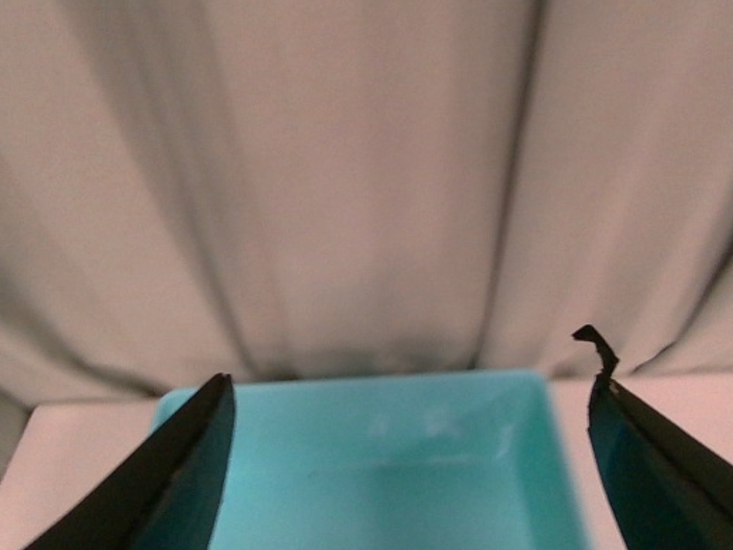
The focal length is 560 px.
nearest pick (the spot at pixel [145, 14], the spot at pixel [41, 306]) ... the spot at pixel [145, 14]
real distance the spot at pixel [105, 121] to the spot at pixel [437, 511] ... 319 mm
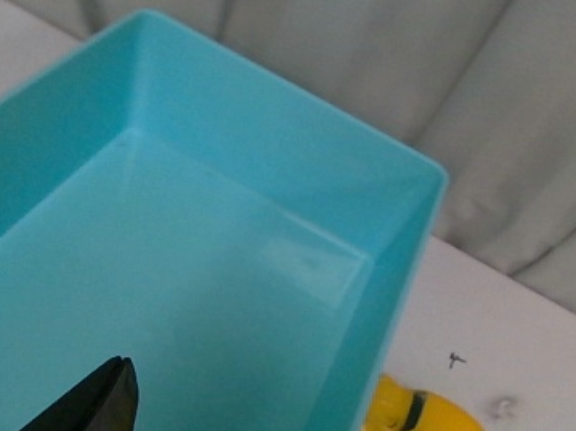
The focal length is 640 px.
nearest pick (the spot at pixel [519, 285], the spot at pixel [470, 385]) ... the spot at pixel [470, 385]
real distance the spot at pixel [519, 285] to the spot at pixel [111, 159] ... 353 mm
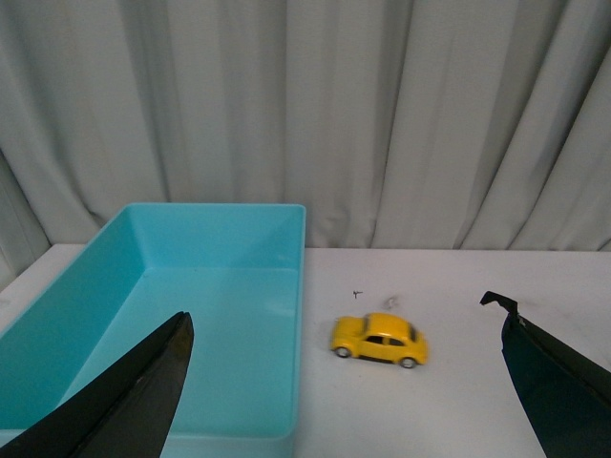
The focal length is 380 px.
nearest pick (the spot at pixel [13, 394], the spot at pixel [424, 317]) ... the spot at pixel [13, 394]
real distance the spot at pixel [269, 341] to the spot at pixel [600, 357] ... 379 mm
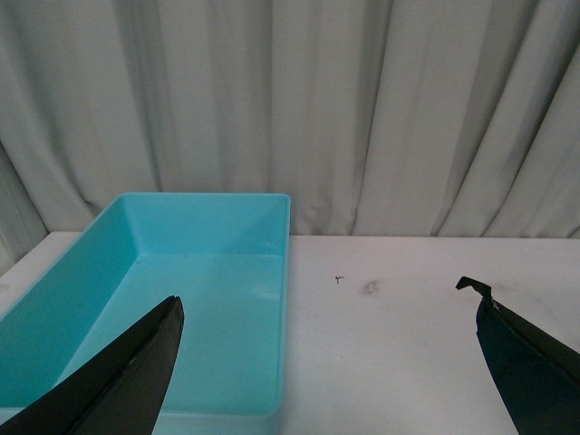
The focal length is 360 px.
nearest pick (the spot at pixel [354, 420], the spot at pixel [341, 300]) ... the spot at pixel [354, 420]
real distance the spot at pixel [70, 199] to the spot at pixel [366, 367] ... 496 mm
